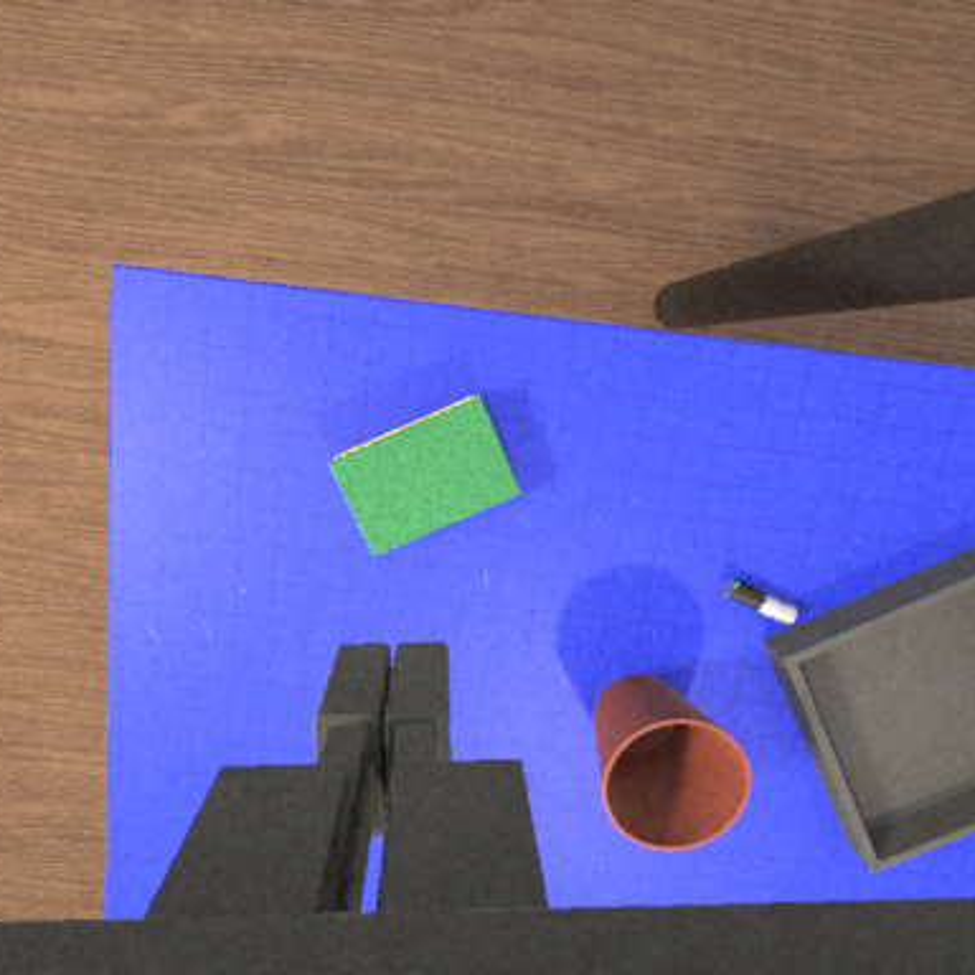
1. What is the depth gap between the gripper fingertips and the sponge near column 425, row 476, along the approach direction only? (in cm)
28.3 centimeters
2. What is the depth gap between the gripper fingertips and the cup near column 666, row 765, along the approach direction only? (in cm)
28.4 centimeters
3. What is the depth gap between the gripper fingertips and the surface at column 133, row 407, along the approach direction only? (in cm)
31.2 centimeters
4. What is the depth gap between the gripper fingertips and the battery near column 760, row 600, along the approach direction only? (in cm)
29.4 centimeters
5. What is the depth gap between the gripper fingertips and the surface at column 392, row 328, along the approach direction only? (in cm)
31.3 centimeters
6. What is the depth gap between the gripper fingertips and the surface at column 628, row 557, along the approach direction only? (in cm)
30.9 centimeters
